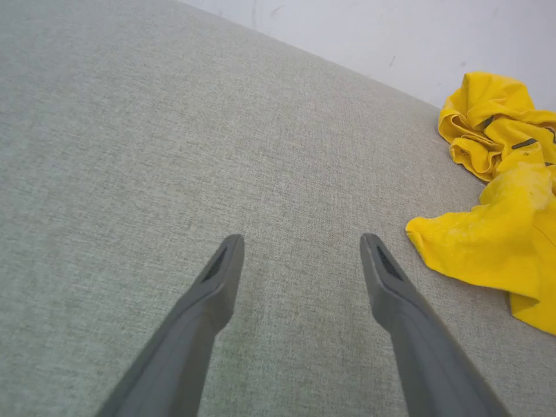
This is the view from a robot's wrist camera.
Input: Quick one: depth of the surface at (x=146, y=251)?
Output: 0.143 meters
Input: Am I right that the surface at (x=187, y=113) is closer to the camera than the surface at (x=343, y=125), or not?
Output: yes
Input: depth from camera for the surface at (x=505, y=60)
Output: 0.459 meters
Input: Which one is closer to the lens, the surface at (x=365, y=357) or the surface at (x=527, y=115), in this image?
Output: the surface at (x=365, y=357)
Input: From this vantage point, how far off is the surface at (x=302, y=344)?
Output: 0.135 meters
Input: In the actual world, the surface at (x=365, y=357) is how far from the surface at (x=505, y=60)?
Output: 0.600 meters
